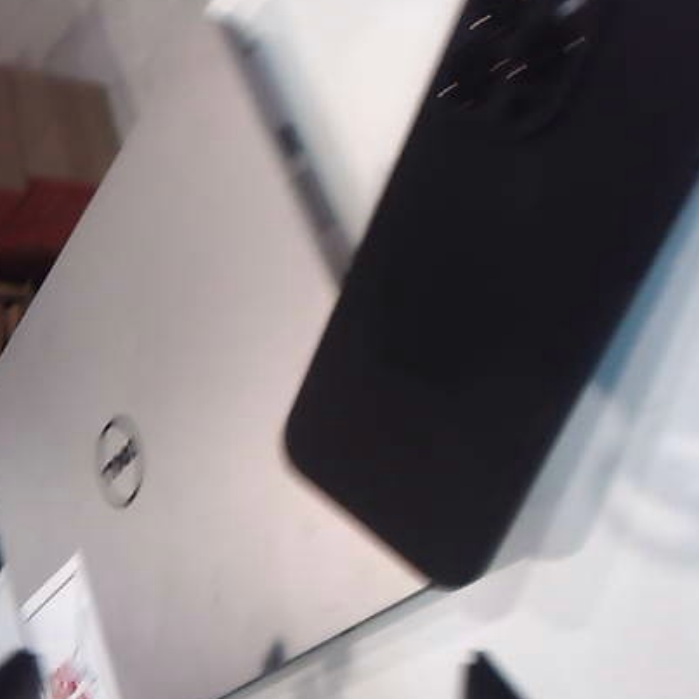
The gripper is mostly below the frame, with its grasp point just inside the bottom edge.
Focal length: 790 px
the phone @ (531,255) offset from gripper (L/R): 2.3 in right.
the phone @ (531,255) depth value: 8.1 in.
